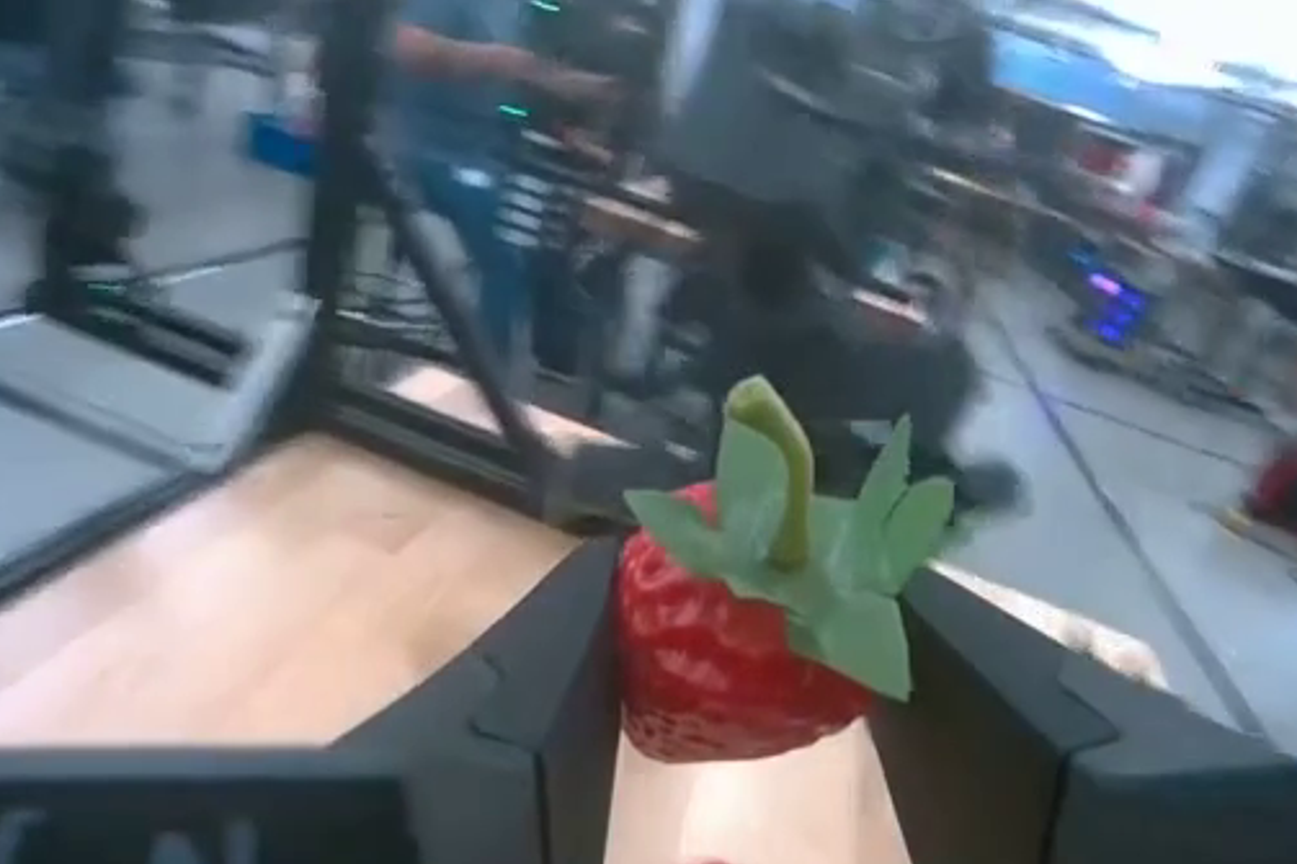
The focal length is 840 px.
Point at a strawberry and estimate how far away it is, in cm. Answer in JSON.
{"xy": [767, 568], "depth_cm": 8.4}
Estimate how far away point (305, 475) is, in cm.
62.3
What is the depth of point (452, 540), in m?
0.607
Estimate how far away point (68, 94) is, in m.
0.681
